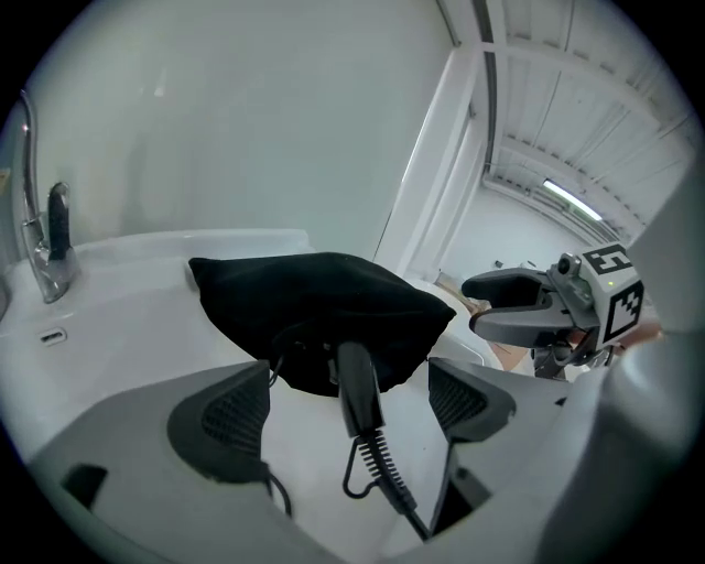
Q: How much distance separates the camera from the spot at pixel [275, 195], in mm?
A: It's 427 millimetres away.
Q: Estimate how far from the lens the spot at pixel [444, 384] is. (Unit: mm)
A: It's 85 millimetres away.
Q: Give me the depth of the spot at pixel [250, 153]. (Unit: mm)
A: The depth is 311 millimetres.
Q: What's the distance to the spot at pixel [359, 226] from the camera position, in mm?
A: That's 848 millimetres.
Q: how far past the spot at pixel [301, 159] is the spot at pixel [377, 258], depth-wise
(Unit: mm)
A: Depth difference is 772 millimetres.
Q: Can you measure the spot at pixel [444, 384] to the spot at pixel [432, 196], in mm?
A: 1172 millimetres or so.
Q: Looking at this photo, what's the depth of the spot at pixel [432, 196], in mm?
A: Estimated at 964 millimetres.
